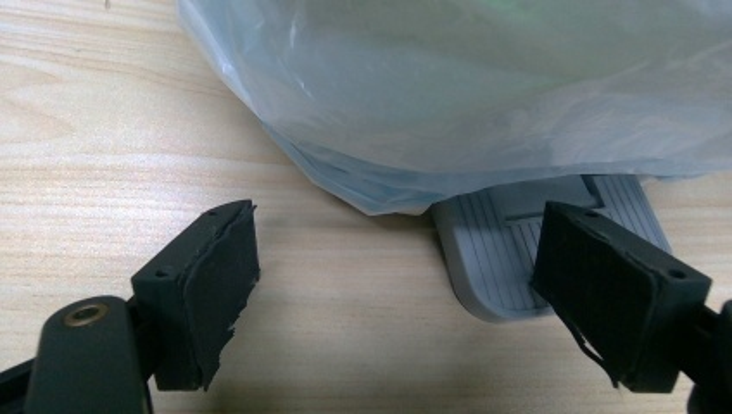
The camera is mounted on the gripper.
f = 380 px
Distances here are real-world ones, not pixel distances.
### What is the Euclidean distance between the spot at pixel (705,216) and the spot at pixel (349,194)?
0.124 meters.

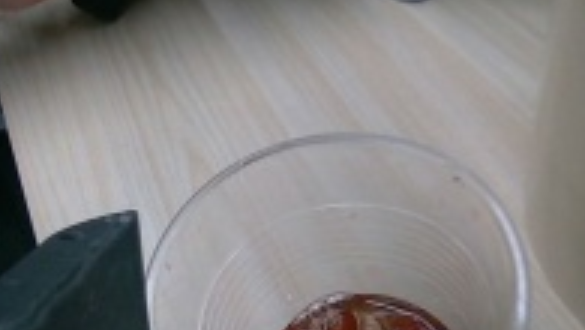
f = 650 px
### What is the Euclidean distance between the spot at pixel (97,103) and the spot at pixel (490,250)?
0.215 meters.

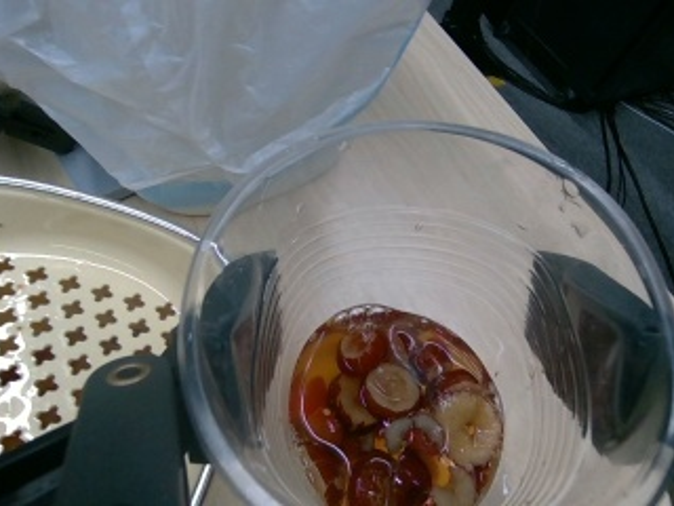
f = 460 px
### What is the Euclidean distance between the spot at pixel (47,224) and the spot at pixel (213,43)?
0.099 meters.

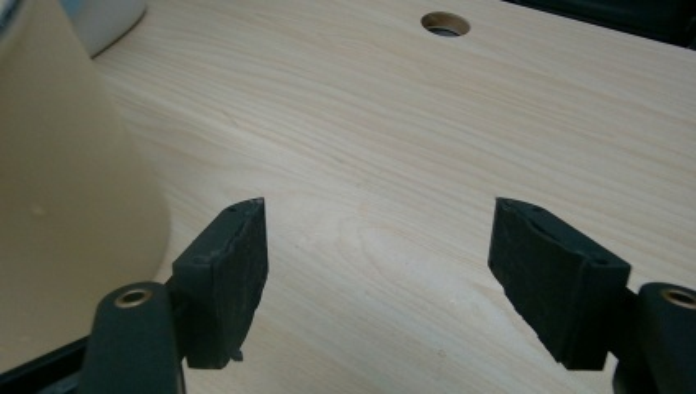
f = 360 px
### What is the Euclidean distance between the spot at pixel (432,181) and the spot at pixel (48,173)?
0.194 meters.

